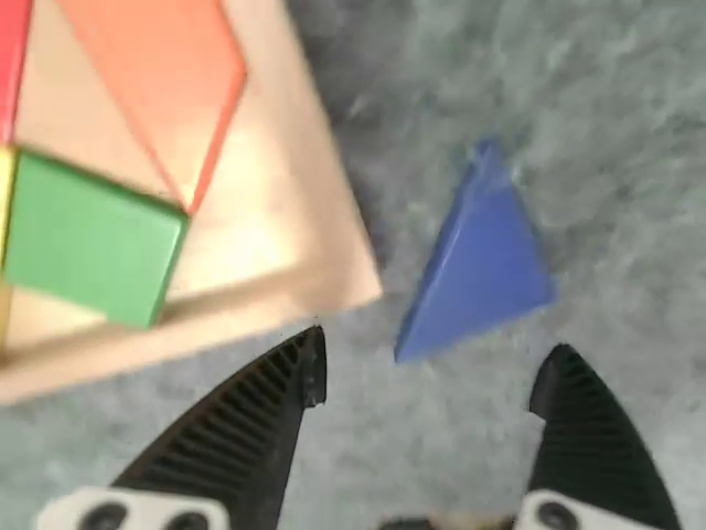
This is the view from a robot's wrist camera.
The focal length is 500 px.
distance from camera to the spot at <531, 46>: 10.6 centimetres
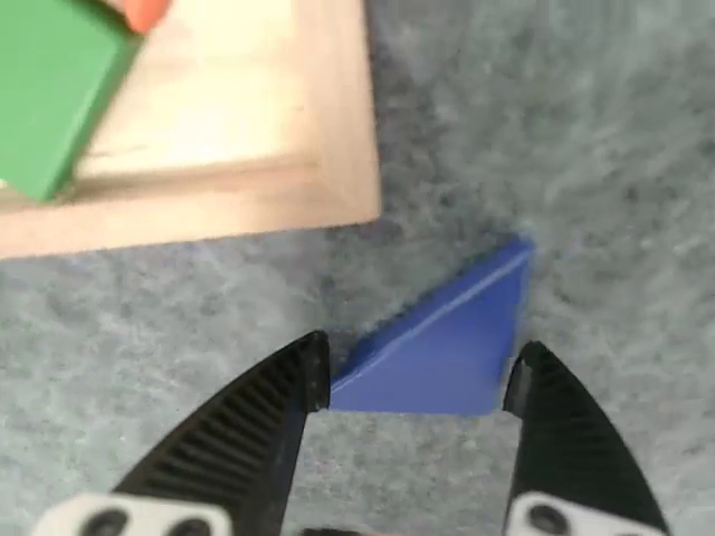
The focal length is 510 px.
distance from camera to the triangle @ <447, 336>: 11.9 centimetres
